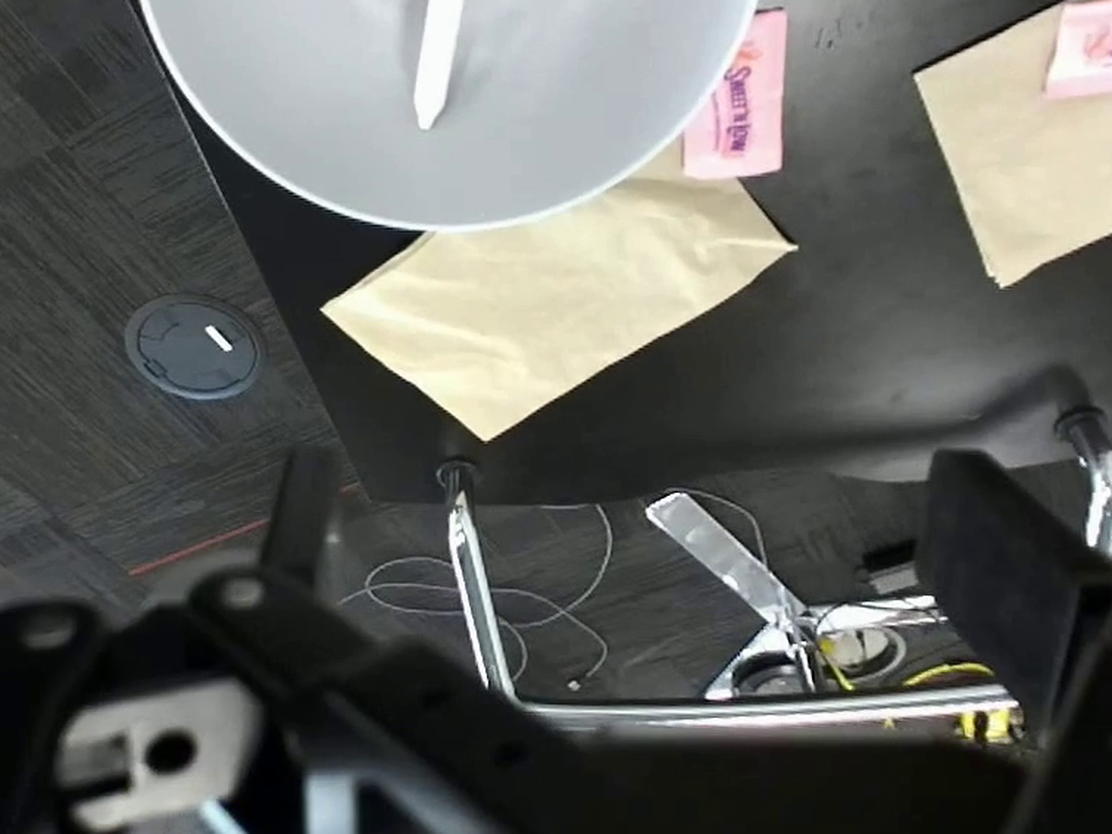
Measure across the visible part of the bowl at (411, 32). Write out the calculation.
Physical size ≈ 16.3 cm
Endpoints: (150, 32), (743, 32)
Size in the image = 743 - 150 = 593 px
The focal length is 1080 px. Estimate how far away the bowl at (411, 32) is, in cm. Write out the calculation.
Depth = focal length * physical size / size in the image = 1080 * 16.3 / 593 = 29.7 cm
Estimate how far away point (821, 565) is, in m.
2.199
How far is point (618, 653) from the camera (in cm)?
239.4
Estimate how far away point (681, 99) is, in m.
0.315
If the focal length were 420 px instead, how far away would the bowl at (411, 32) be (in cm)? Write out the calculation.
Depth = focal length * physical size / size in the image = 420 * 16.3 / 593 = 11.5 cm
